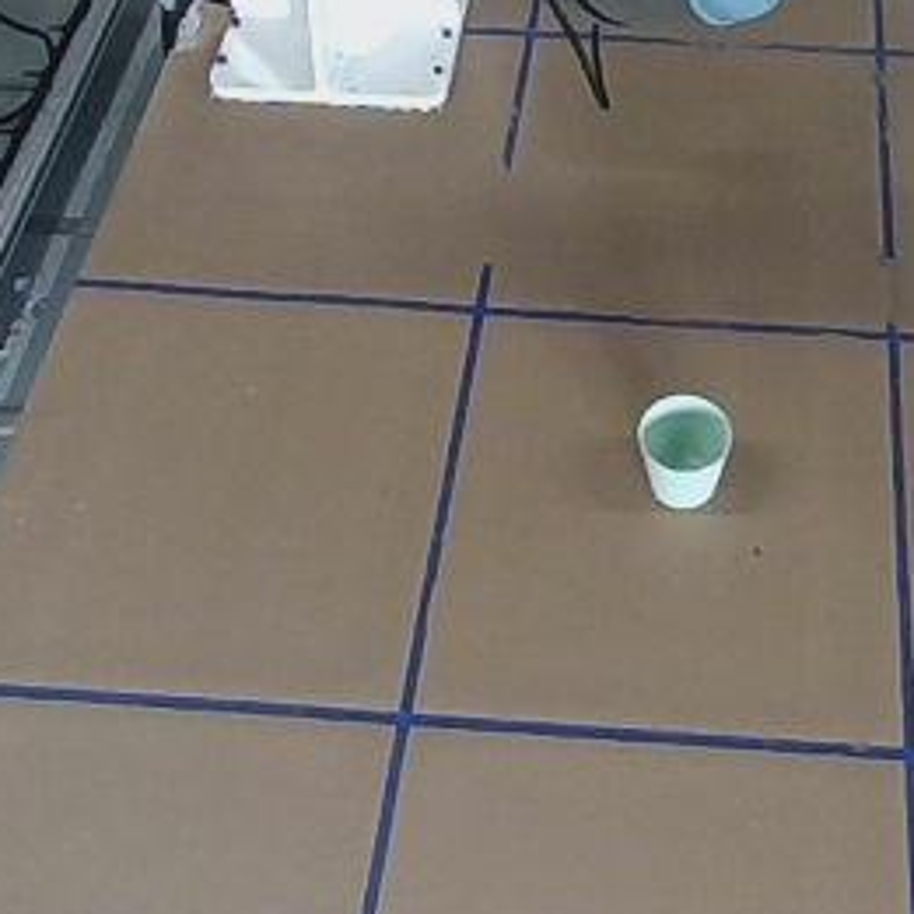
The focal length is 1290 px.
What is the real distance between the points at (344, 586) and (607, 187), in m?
0.500
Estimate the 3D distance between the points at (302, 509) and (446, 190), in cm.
38.6
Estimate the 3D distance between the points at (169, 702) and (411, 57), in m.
0.745
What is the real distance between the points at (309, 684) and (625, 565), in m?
0.273
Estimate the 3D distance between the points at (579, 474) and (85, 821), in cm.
47.2
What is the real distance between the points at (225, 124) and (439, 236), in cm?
29.2
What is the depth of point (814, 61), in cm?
146.2
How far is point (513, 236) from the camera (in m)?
1.312
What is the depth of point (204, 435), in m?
1.176
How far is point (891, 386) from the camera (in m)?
1.208
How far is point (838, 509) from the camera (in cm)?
112.8
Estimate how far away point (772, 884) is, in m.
0.953
